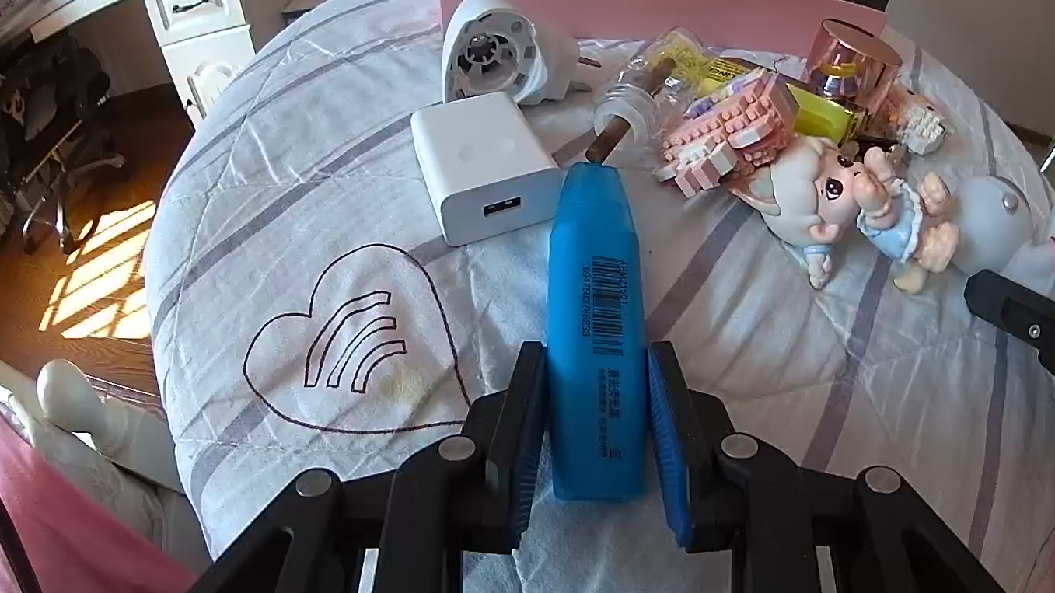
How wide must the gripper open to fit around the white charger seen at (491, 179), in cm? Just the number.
3.7
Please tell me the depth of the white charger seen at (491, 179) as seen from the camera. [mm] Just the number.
136
